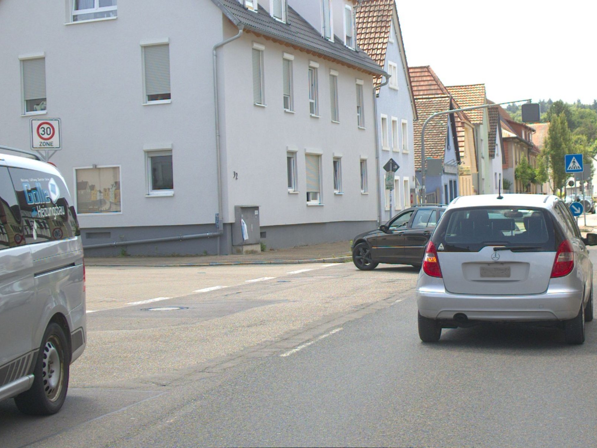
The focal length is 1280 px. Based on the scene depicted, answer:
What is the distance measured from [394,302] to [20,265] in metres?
11.9

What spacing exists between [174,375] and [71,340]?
2.29 meters

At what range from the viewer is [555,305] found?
12.8 meters

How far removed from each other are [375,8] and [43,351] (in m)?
47.8

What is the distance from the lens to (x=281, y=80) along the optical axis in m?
39.3

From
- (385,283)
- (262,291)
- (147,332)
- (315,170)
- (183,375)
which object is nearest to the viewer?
(183,375)

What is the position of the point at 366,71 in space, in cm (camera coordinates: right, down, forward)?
(254, -569, 4783)

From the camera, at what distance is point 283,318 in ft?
55.1

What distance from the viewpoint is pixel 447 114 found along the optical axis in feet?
220

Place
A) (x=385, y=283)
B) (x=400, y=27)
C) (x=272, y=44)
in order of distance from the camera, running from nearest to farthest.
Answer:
1. (x=385, y=283)
2. (x=272, y=44)
3. (x=400, y=27)

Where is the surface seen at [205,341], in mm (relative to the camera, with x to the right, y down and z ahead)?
(-1034, 1290, 14189)

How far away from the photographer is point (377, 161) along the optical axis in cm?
4948

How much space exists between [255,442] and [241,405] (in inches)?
56.1

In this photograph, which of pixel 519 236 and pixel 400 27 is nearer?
pixel 519 236

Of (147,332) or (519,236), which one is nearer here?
(519,236)

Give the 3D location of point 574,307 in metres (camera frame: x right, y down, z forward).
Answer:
(2.78, 0.84, 12.85)

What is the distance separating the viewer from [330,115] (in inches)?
1726

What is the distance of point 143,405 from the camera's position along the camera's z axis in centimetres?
969

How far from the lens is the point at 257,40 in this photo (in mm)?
37408

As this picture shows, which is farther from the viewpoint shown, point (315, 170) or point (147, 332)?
point (315, 170)

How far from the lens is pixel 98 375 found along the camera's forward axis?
386 inches

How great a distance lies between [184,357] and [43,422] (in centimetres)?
392

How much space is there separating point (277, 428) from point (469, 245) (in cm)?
494
